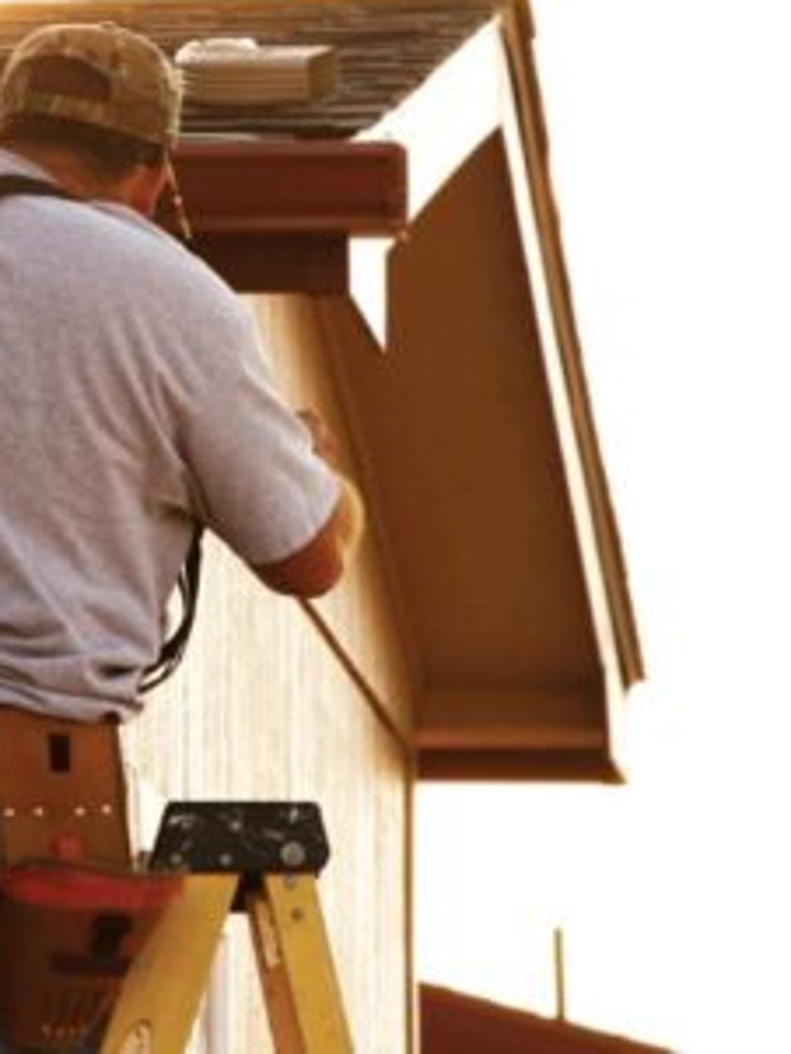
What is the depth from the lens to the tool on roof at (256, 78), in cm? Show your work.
Opposite edges: (177, 72), (338, 72)
Physical size across the line of sight ≈ 27.5 cm
Size in pixels = 338 − 177 = 161 px
Focal length ≈ 8100 px
Depth = focal length × physical size / size in pixels = 8100 × 27.5 / 161 = 1383.5 cm
